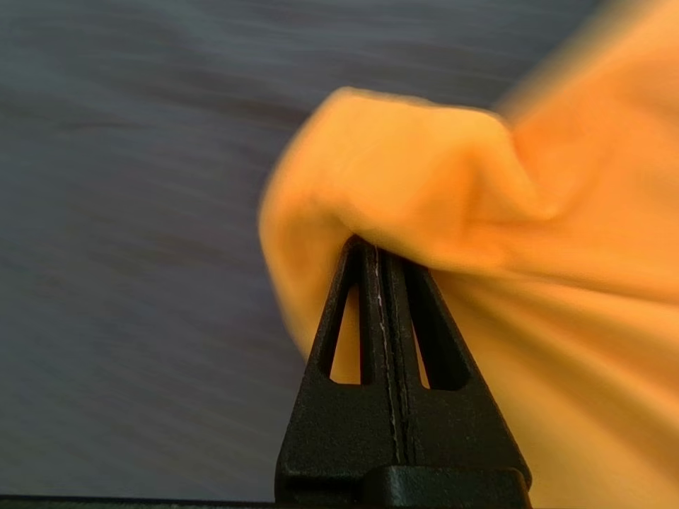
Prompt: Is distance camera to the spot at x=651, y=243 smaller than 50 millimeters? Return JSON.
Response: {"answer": false}

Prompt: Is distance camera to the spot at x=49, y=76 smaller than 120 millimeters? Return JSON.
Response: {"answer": false}

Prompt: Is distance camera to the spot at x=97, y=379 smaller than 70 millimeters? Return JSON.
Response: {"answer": false}

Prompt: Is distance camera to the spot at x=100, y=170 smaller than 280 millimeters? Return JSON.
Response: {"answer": true}

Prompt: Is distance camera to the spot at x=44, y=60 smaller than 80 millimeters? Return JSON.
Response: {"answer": false}

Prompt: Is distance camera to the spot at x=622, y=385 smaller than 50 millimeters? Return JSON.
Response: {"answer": false}

